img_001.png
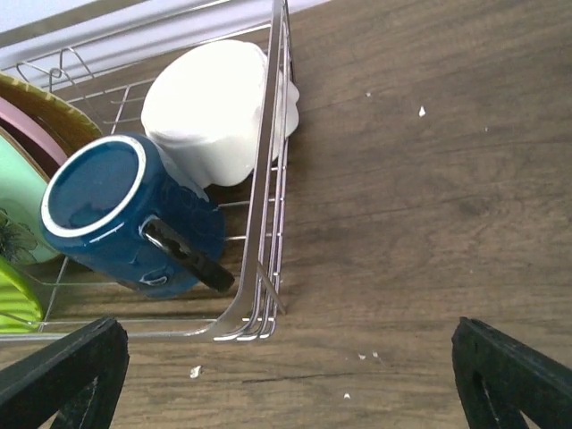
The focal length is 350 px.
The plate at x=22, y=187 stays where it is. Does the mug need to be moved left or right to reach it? left
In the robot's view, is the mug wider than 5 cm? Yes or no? yes
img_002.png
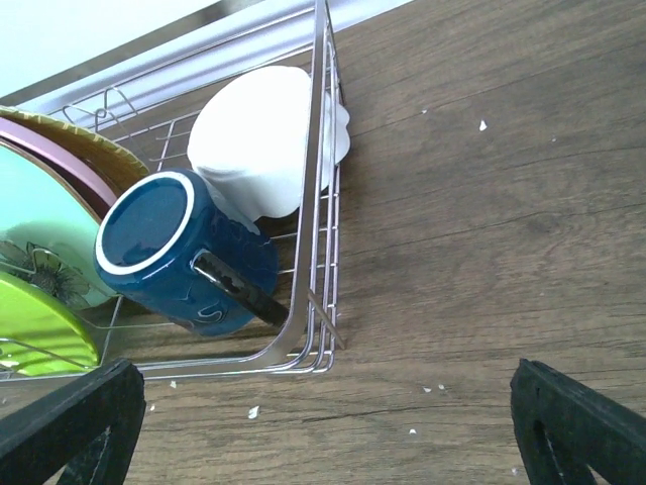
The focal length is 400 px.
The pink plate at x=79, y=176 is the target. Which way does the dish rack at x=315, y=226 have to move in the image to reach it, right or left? left
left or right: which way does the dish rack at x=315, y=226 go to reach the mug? left
